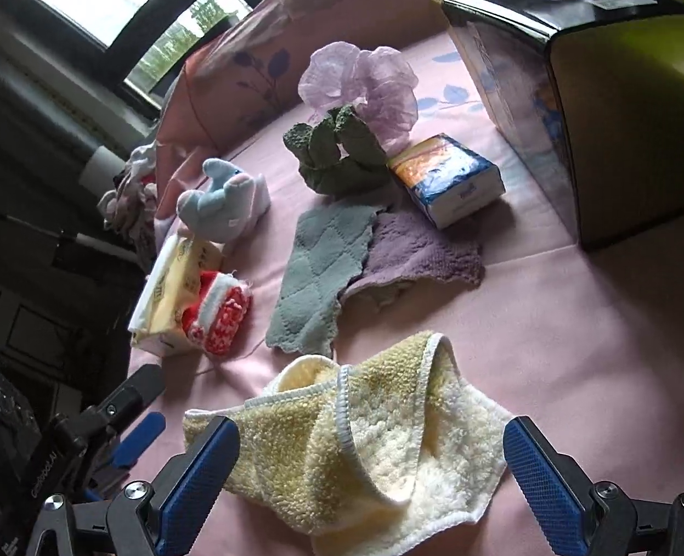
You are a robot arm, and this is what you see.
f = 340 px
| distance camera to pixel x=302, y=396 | 12.8 centimetres |
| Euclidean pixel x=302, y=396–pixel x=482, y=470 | 8.3 centimetres |
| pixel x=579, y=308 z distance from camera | 13.6 centimetres |
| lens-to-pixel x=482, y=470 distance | 11.7 centimetres |
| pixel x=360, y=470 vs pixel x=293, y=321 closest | Pixel x=360, y=470 |
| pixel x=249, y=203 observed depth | 34.0 centimetres |
